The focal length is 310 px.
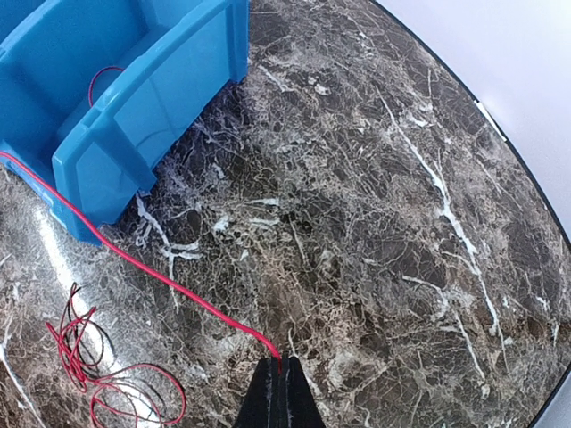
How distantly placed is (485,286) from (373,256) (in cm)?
12.9

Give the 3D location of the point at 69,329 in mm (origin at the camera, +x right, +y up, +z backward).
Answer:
(-179, -99, -209)

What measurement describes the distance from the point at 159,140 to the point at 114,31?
149 millimetres

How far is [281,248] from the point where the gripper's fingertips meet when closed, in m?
0.15

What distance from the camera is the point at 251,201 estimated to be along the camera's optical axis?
0.25m

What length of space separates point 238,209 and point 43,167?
7.58 inches

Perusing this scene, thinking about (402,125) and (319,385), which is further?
(402,125)

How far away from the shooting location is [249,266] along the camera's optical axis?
238 mm

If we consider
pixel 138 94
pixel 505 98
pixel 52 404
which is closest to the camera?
pixel 138 94

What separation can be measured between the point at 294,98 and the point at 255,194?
10.5 cm

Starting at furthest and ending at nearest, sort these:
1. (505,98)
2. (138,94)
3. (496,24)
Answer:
1. (505,98)
2. (496,24)
3. (138,94)

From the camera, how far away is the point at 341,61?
29.7cm

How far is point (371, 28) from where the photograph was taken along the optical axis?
31.8cm

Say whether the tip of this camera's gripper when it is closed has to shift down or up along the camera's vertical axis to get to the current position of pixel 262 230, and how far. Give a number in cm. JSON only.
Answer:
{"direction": "up", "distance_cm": 3.9}

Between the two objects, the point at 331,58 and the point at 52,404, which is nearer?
the point at 52,404

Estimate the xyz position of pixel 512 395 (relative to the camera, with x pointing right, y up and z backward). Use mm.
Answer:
(251, -192, -219)

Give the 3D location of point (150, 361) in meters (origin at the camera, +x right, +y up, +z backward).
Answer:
(-0.101, -0.117, -0.211)

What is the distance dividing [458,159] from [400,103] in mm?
85

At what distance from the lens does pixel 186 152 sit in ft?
0.85

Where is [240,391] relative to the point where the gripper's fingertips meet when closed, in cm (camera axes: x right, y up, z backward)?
(-2.9, -8.7, -11.8)

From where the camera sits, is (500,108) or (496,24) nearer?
(496,24)

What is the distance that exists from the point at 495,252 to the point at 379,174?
0.15 m

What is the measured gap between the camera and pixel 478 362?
8.95 inches

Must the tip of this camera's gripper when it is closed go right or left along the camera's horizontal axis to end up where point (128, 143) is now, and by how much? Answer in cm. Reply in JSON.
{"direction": "left", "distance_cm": 9.7}

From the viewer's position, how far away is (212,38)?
0.20 meters

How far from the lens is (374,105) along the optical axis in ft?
0.94

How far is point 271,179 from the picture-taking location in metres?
0.26
